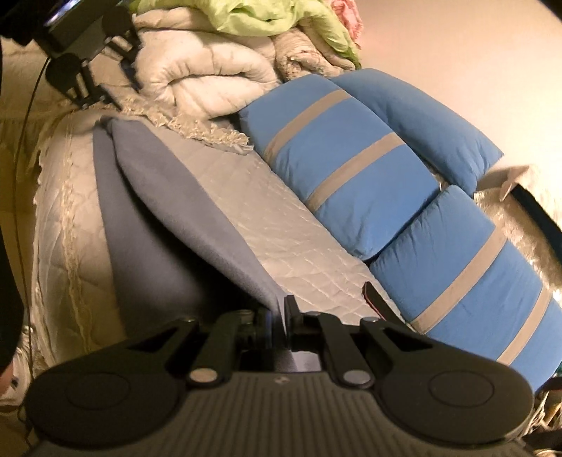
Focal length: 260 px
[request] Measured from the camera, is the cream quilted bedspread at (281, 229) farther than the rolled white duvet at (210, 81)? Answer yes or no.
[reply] no
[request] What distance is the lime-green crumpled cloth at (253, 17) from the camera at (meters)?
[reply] 0.485
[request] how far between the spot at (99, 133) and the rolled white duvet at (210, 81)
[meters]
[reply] 0.415
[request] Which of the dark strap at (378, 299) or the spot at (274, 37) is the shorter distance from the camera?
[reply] dark strap at (378, 299)
